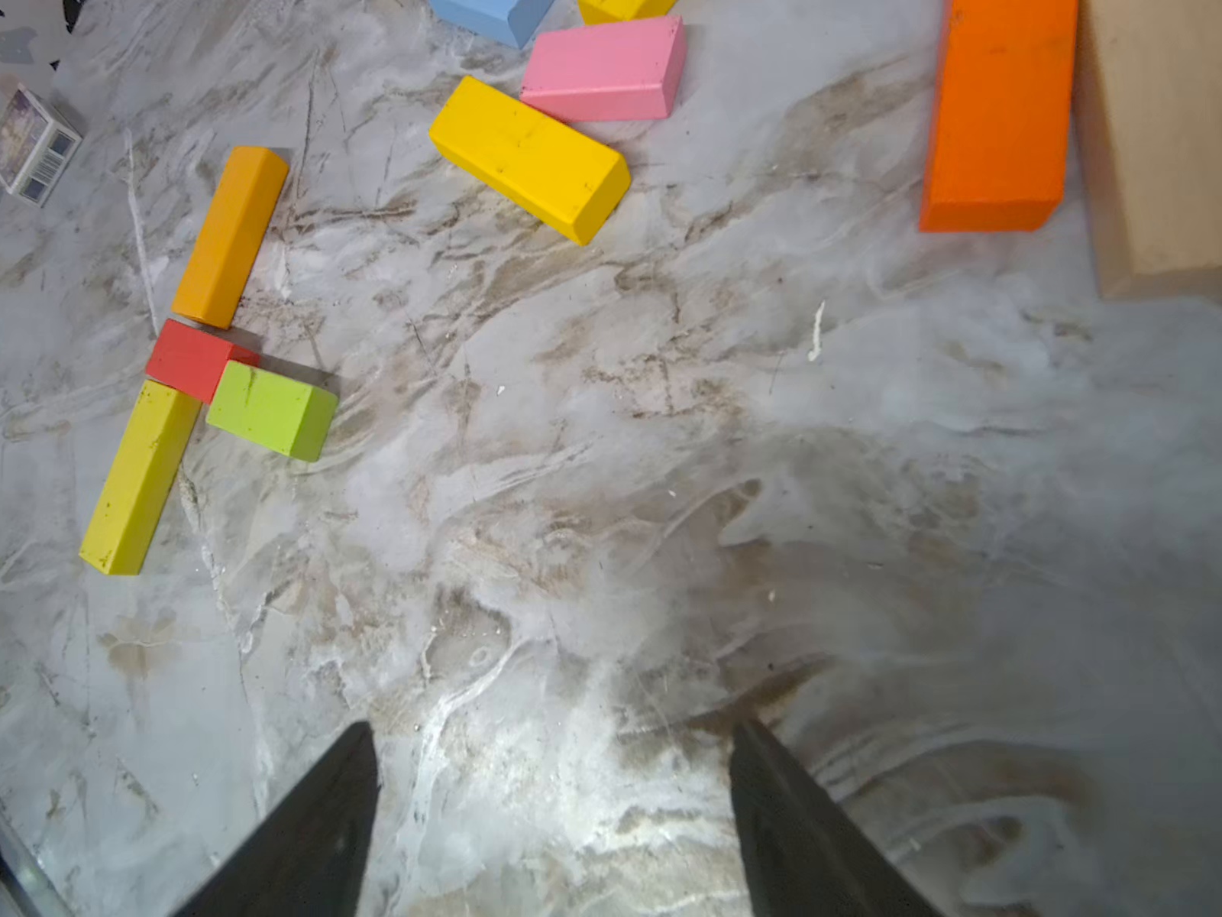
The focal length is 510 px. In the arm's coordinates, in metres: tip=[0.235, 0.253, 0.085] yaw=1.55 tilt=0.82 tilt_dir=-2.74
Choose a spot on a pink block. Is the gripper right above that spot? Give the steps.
Pink block: at (599, 71)
Spot straight below the gripper: (649, 694)
Error right in the image ≈ -0.005 m
Error up in the image ≈ 0.204 m
Image right, in the arm's axes = (cos(yaw), sin(yaw)) = (cos(1.55), sin(1.55)) = (0.021, 1.000)
Image up, in the arm's axes = (-sin(yaw), cos(yaw)) = (-1.000, 0.021)
Move = error right × image right + error up × image up = -0.005 × (0.021, 1.000) + 0.204 × (-1.000, 0.021) = (-0.204, -0.001) m
Target = tip + move = (0.235, 0.253) + (-0.204, -0.001) = (0.031, 0.252) m
Distance to move = √((-0.204)² + (-0.001)²) = 0.204 m
Lined up (within 0.02 m)? 0.204 ≥ 0.02, so no
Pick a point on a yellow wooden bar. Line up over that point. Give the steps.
Yellow wooden bar: at (156, 434)
Spot straight below the gripper: (649, 694)
Error right in the image ≈ -0.237 m
Error up in the image ≈ 0.098 m
Image right, in the arm's axes = (cos(yaw), sin(yaw)) = (cos(1.55), sin(1.55)) = (0.021, 1.000)
Image up, in the arm's axes = (-sin(yaw), cos(yaw)) = (-1.000, 0.021)
Move = error right × image right + error up × image up = -0.237 × (0.021, 1.000) + 0.098 × (-1.000, 0.021) = (-0.103, -0.235) m
Target = tip + move = (0.235, 0.253) + (-0.103, -0.235) = (0.132, 0.018) m
Distance to move = √((-0.103)² + (-0.235)²) = 0.257 m
Lined up before moving (within 0.02 m)? 0.257 ≥ 0.02, so no
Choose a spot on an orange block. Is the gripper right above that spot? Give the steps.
Orange block: at (1002, 112)
Spot straight below the gripper: (649, 694)
Error right in the image ≈ 0.107 m
Error up in the image ≈ 0.146 m
Image right, in the arm's axes = (cos(yaw), sin(yaw)) = (cos(1.55), sin(1.55)) = (0.021, 1.000)
Image up, in the arm's axes = (-sin(yaw), cos(yaw)) = (-1.000, 0.021)
Move = error right × image right + error up × image up = 0.107 × (0.021, 1.000) + 0.146 × (-1.000, 0.021) = (-0.144, 0.110) m
Target = tip + move = (0.235, 0.253) + (-0.144, 0.110) = (0.091, 0.363) m
Distance to move = √((-0.144)² + 0.110²) = 0.181 m
Lined up (within 0.02 m)? 0.181 ≥ 0.02, so no
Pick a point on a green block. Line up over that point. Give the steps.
Green block: at (269, 409)
Spot straight below the gripper: (649, 694)
Error right in the image ≈ -0.159 m
Error up in the image ≈ 0.100 m
Image right, in the arm's axes = (cos(yaw), sin(yaw)) = (cos(1.55), sin(1.55)) = (0.021, 1.000)
Image up, in the arm's axes = (-sin(yaw), cos(yaw)) = (-1.000, 0.021)
Move = error right × image right + error up × image up = -0.159 × (0.021, 1.000) + 0.100 × (-1.000, 0.021) = (-0.103, -0.157) m
Target = tip + move = (0.235, 0.253) + (-0.103, -0.157) = (0.132, 0.096) m
Distance to move = √((-0.103)² + (-0.157)²) = 0.188 m
Lined up before moving (within 0.02 m)? 0.188 ≥ 0.02, so no
